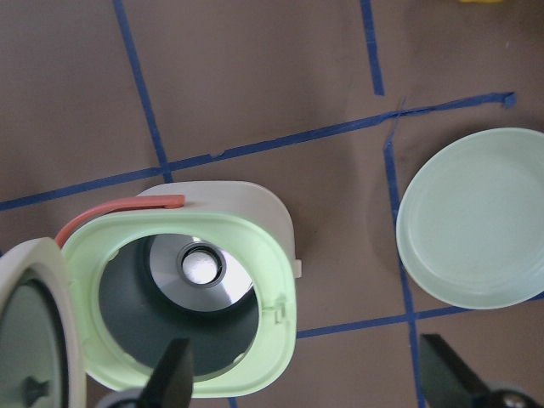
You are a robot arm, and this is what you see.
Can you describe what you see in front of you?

I'm looking down at a brown surface marked with a grid of blue tape lines. On the left is an open appliance that looks like a small rice cooker, with a pale green rim, a red handle and its lid raised. On the right is a pale, round plate or shallow dish, and dark parts of a gripper show at the bottom edge.

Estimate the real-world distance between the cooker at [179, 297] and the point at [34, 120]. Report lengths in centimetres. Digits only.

25.6

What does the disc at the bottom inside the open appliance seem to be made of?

It seems to be made of shiny metal.

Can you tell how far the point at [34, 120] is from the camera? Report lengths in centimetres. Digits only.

43.6

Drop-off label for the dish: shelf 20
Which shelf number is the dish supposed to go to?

Shelf 20.

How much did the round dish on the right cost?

I can't tell its price from the photo.

